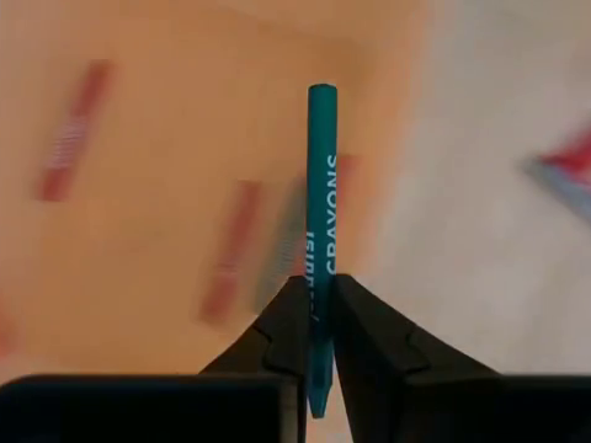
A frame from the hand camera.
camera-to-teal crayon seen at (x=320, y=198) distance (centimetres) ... 10.0
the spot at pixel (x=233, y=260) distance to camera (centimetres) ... 23.6
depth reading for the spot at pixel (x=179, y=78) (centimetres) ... 23.3
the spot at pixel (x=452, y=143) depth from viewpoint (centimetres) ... 24.9
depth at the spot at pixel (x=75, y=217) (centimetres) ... 22.8
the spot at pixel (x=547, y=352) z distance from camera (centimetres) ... 25.4
